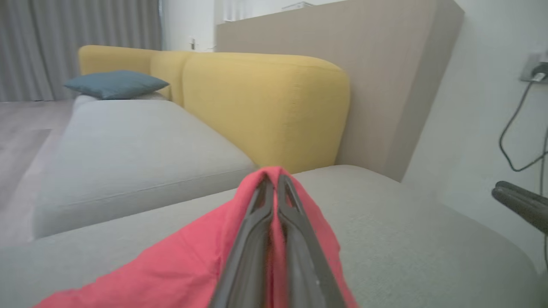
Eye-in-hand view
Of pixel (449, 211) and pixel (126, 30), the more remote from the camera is pixel (126, 30).
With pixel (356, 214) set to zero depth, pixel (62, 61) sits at 207.5cm.
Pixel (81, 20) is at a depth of 245.5cm.
